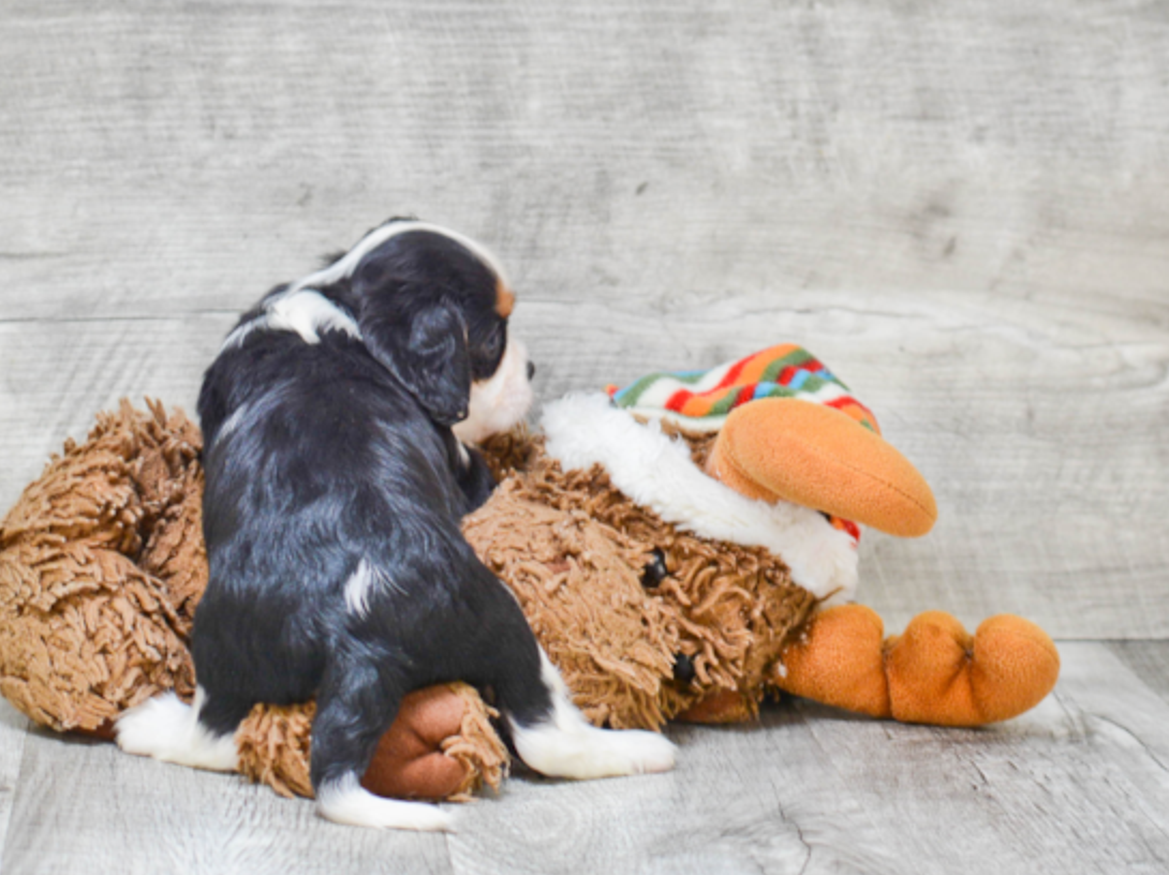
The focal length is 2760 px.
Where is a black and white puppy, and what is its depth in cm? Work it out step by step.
Position in the image: (367, 526)
Endpoints: (367, 234), (367, 822)
Apparent span = 822 - 234 = 588 px
Physical span ≈ 19.8 cm
Distance = focal length · physical span / apparent span = 2760 · 19.8 / 588 = 92.9 cm
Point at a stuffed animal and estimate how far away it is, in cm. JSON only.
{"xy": [575, 535], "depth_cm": 97.1}
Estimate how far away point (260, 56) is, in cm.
105.3
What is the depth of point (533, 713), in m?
0.93
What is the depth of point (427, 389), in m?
0.96
